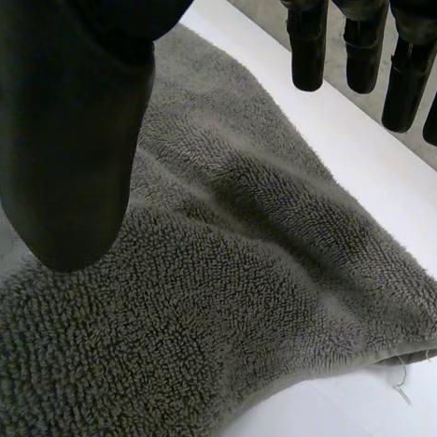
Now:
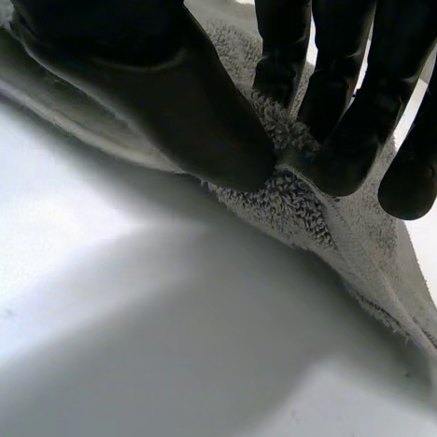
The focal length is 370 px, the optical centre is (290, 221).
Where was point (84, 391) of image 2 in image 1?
out of view
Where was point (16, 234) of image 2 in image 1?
out of view
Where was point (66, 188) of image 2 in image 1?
out of view
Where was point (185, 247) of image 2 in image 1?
out of view
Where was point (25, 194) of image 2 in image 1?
out of view
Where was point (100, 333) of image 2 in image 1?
out of view
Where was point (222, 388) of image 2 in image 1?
out of view
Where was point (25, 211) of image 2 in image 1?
out of view
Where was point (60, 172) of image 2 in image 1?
out of view
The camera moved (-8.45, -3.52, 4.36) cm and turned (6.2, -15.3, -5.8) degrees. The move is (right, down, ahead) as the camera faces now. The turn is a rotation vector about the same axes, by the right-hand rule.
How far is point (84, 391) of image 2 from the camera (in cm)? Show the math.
Match in image 1: out of view, so can't triangulate
Depth by eye ≈ 10.5 cm
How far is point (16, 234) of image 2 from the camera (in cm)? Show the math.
Match in image 1: out of view, so can't triangulate
Depth by eye ≈ 12.8 cm
